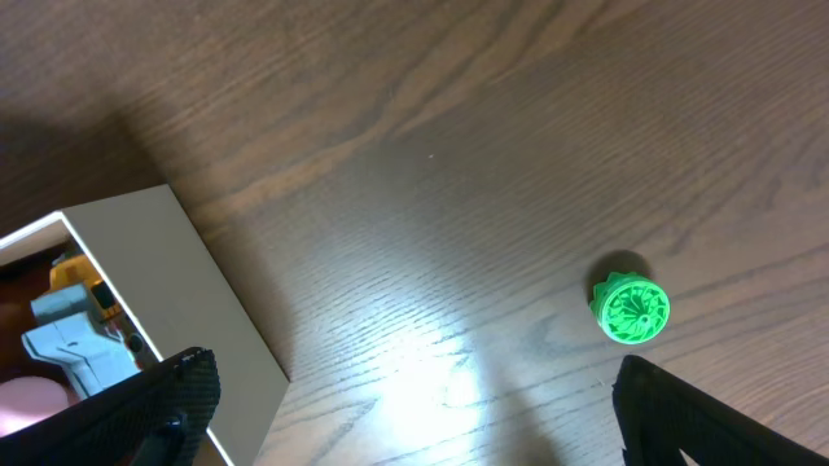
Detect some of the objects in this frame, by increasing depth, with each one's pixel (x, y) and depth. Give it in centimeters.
1. white box: [144, 244], 26.0 cm
2. green plastic cap: [631, 308], 30.9 cm

